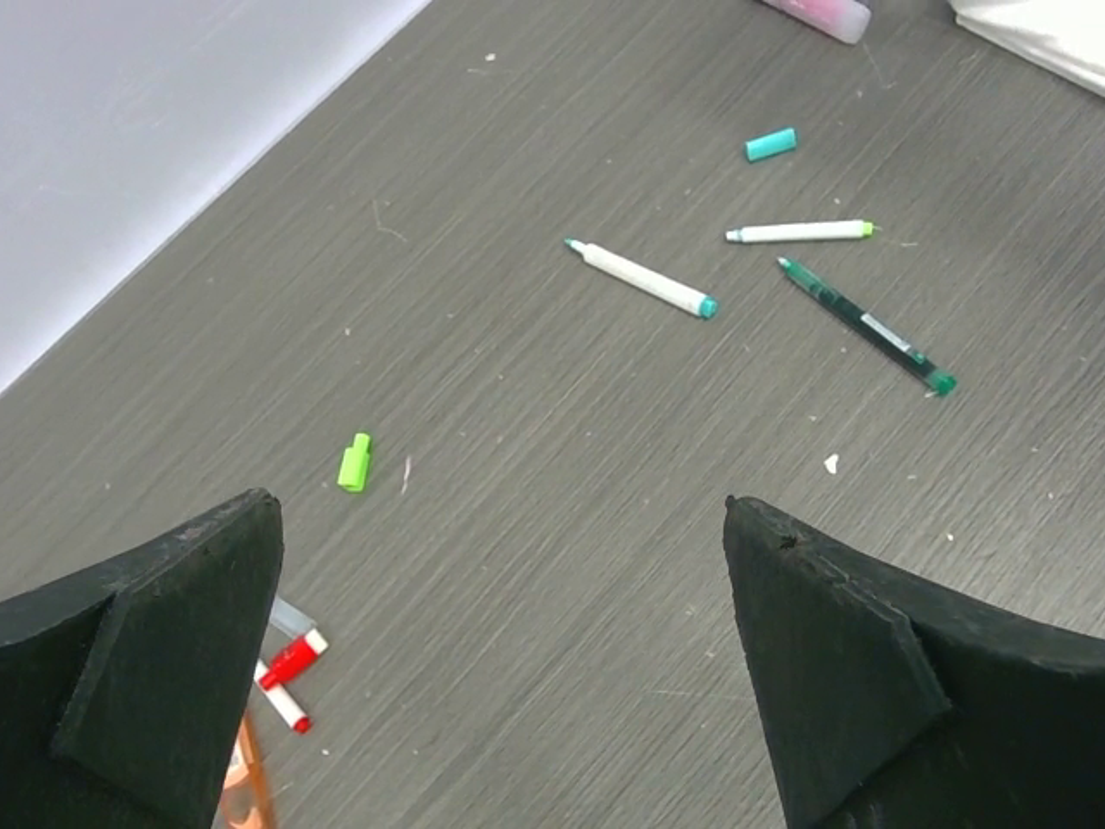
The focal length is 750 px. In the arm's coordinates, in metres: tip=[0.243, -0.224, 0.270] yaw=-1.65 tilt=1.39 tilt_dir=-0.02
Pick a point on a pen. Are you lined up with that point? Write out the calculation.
Pen: pixel (852, 315)
Where the gripper would land if it went straight down: (661, 696)
Offset right in the image ≈ 0.124 m
Offset up in the image ≈ 0.190 m
Image right, in the arm's axes = (cos(yaw), sin(yaw)) = (cos(-1.65), sin(-1.65)) = (-0.079, -0.997)
Image up, in the arm's axes = (-sin(yaw), cos(yaw)) = (0.997, -0.079)
Move = offset right · image right + offset up · image up = 0.124 · (-0.079, -0.997) + 0.190 · (0.997, -0.079) = (0.180, -0.139) m
Target = tip + move = (0.243, -0.224) + (0.180, -0.139) = (0.423, -0.363) m
Distance to move = √(0.180² + (-0.139)²) = 0.227 m
Lined up (within 0.02 m)? 0.227 ≥ 0.02, so no
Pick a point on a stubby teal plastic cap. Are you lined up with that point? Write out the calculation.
Stubby teal plastic cap: pixel (776, 142)
Where the gripper would land if it went straight down: (661, 696)
Offset right in the image ≈ 0.106 m
Offset up in the image ≈ 0.322 m
Image right, in the arm's axes = (cos(yaw), sin(yaw)) = (cos(-1.65), sin(-1.65)) = (-0.079, -0.997)
Image up, in the arm's axes = (-sin(yaw), cos(yaw)) = (0.997, -0.079)
Move = offset right · image right + offset up · image up = 0.106 · (-0.079, -0.997) + 0.322 · (0.997, -0.079) = (0.313, -0.131) m
Target = tip + move = (0.243, -0.224) + (0.313, -0.131) = (0.556, -0.355) m
Distance to move = √(0.313² + (-0.131)²) = 0.339 m
Lined up (within 0.02 m)? 0.339 ≥ 0.02, so no
